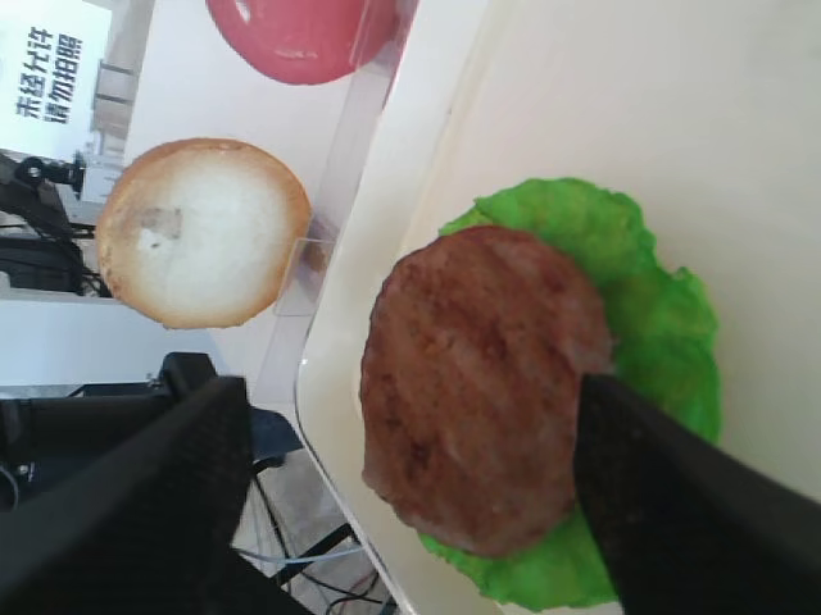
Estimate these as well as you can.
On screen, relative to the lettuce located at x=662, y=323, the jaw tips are lower.
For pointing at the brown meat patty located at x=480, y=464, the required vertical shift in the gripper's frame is down.
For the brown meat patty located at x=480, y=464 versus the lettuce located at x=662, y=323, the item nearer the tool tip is the brown meat patty.
